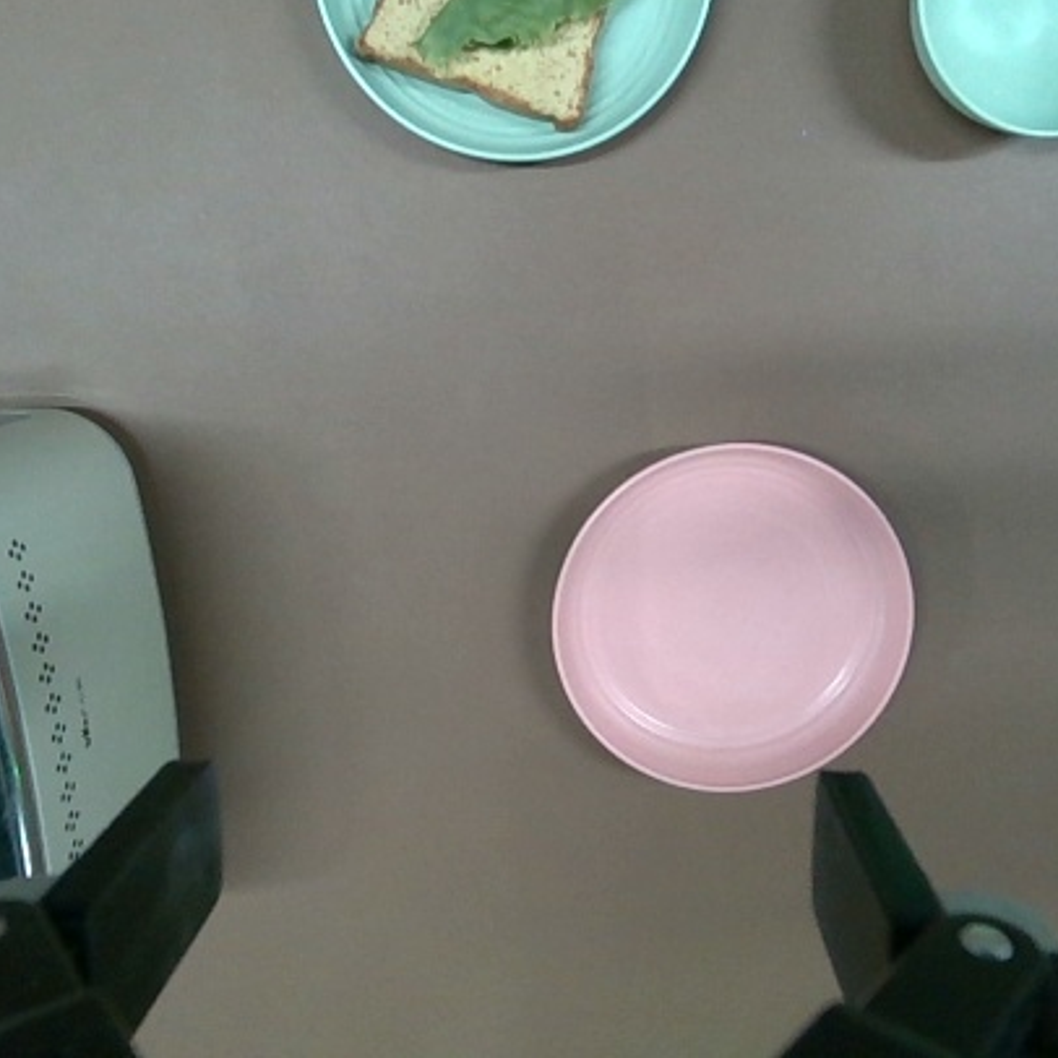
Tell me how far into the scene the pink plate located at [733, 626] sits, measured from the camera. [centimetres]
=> about 57.0 centimetres
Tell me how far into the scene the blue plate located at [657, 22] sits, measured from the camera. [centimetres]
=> about 51.2 centimetres
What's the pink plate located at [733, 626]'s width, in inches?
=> about 7.8 inches
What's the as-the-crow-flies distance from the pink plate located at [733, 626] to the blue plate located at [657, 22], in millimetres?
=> about 326 millimetres
